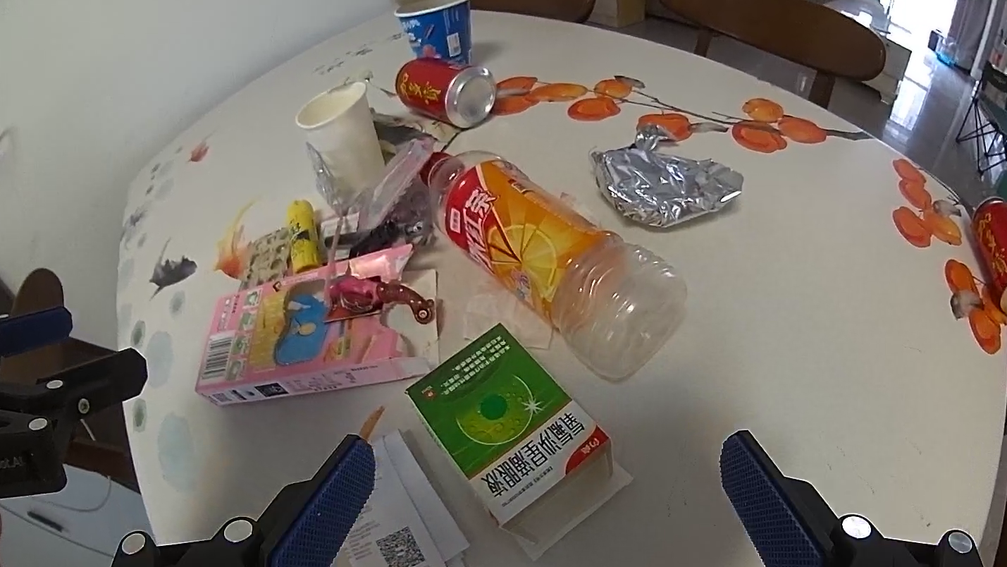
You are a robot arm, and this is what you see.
1. To grasp the orange label seen at 523,235, what opening width is needed (centimetres)? No need to be exact.
Roughly 6 centimeters
2. What's the depth of the box seen at 268,343 in this frame (centimetres)? No need to be exact.
Roughly 24 centimeters
3. What's the z-distance of the orange label seen at 523,235 from the camera (centimetres)? No need to be exact.
Roughly 23 centimeters
